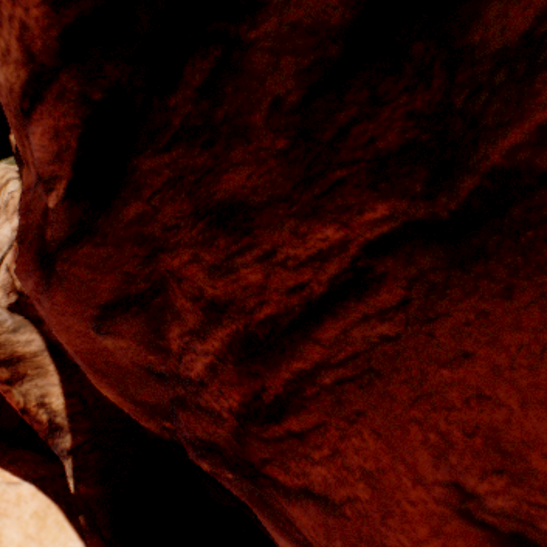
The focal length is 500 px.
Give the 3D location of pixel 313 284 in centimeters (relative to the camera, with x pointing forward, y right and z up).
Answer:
(338, 24, -7)

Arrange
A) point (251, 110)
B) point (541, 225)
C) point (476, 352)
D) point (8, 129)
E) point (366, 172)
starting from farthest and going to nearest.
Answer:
1. point (8, 129)
2. point (251, 110)
3. point (366, 172)
4. point (476, 352)
5. point (541, 225)

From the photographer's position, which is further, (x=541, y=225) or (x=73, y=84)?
(x=73, y=84)

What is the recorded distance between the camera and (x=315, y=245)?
3.31 metres

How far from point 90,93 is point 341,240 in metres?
2.54

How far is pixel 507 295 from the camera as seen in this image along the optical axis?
108 inches

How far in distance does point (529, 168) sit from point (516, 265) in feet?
1.70

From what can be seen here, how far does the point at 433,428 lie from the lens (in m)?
3.00

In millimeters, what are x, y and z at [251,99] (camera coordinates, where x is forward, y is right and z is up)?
(3754, -187, 1304)

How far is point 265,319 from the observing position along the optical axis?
3.54 m

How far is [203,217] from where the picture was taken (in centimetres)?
395

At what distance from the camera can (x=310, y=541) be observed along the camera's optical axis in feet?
13.0

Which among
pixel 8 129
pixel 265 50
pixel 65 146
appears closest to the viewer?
pixel 265 50

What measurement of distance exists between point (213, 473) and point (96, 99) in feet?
12.0

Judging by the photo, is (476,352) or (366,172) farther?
(366,172)

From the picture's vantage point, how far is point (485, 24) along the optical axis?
2716 millimetres

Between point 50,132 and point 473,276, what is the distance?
12.2 feet

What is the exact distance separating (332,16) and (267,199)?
1250mm

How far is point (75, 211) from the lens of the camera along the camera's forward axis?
4876mm

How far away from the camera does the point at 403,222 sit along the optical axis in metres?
3.10

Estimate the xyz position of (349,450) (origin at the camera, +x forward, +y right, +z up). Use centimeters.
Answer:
(347, 49, -120)

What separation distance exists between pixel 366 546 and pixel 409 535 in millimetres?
381

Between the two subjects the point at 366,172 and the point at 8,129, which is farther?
the point at 8,129
